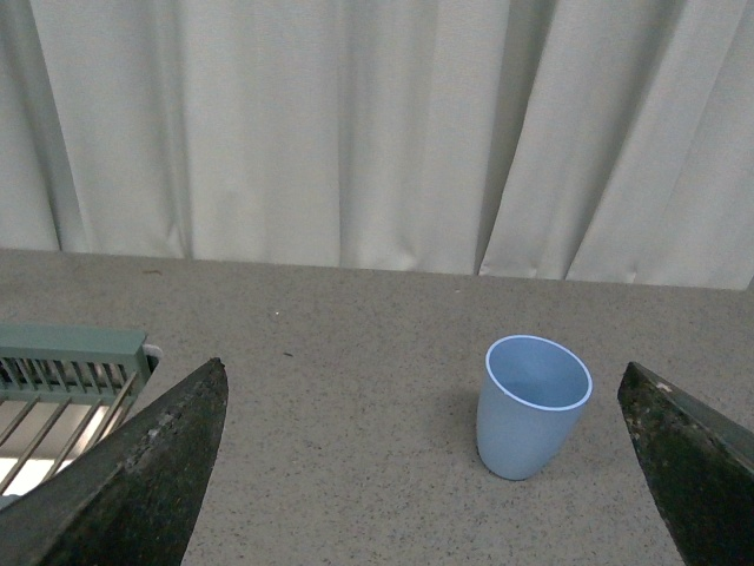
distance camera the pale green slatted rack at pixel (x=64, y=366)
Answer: ~50.6 centimeters
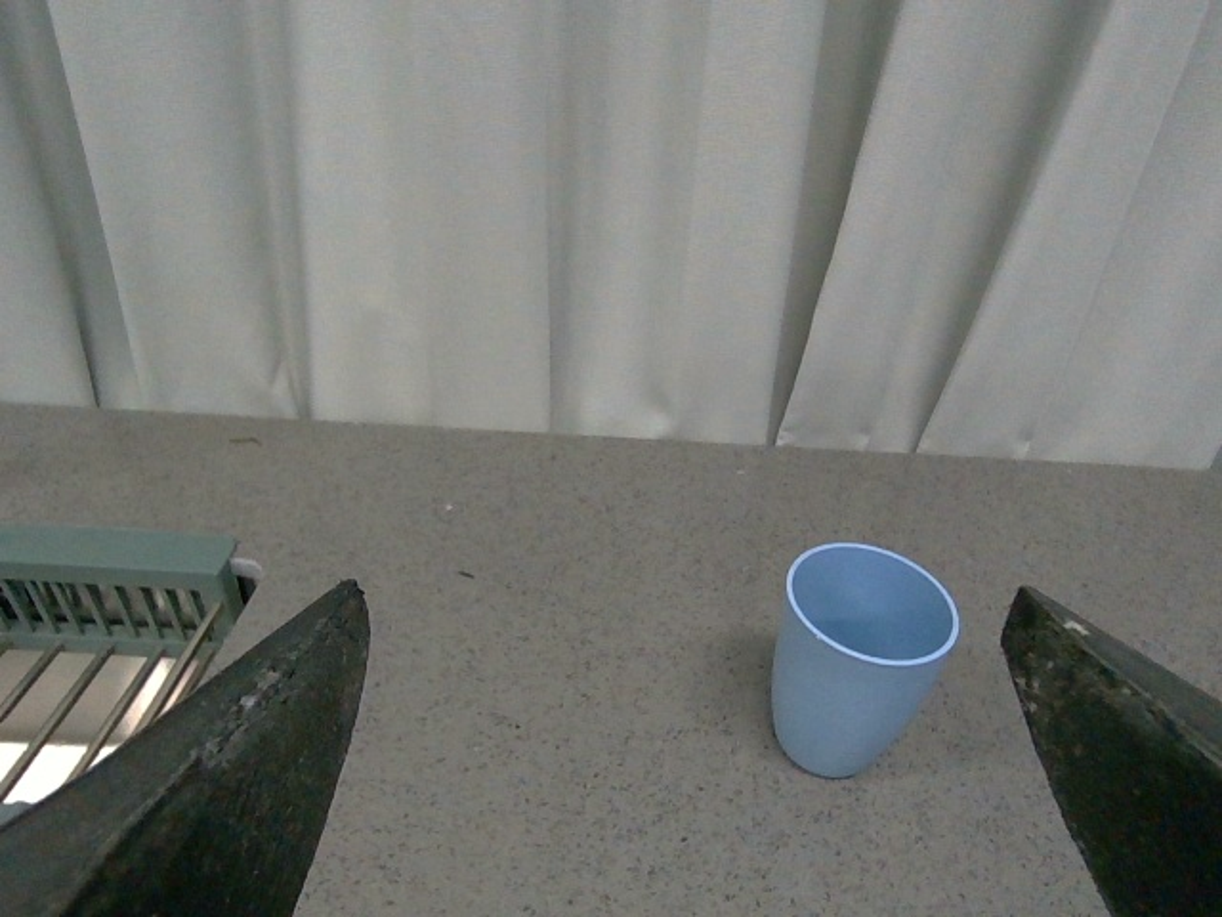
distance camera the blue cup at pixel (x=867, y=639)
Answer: ~40.6 centimeters
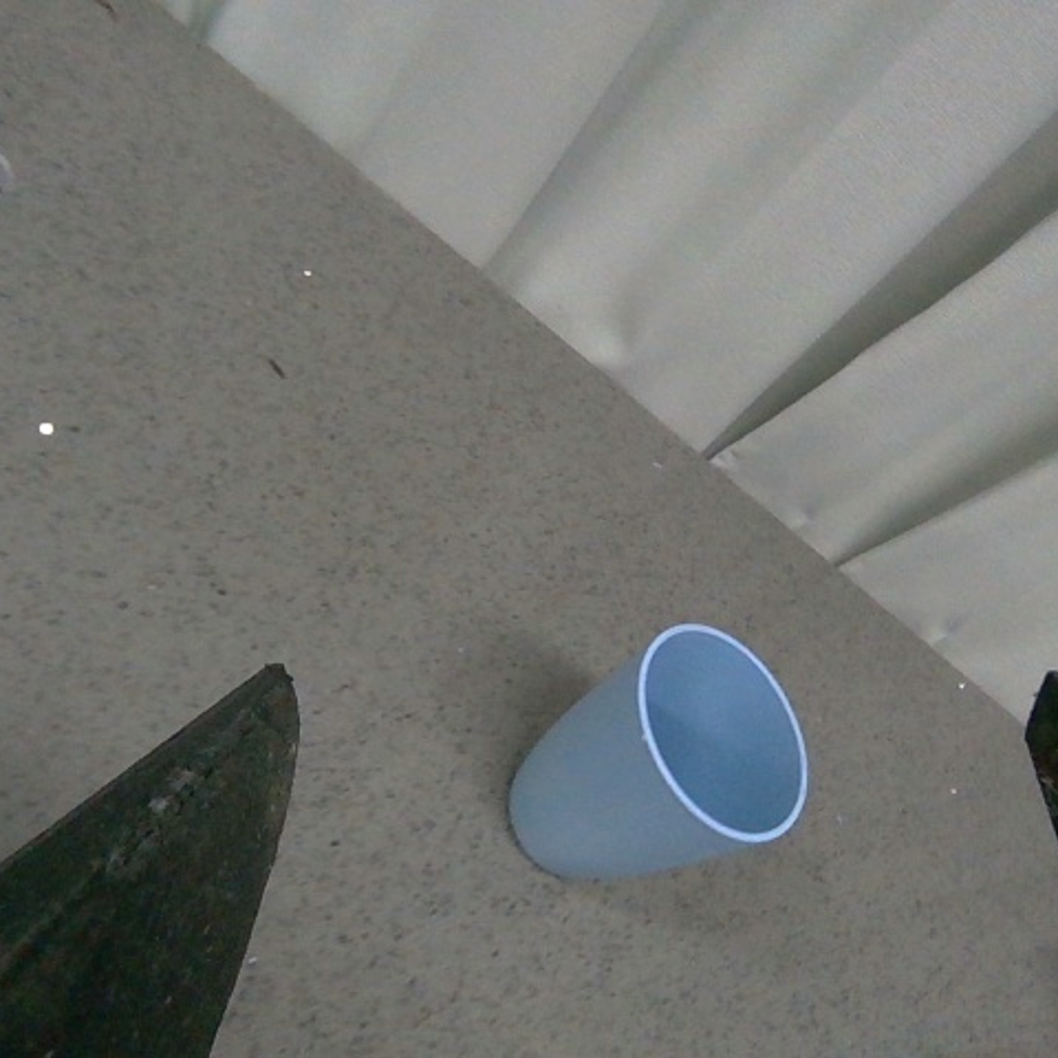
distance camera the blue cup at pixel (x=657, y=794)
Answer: ~28.3 centimeters
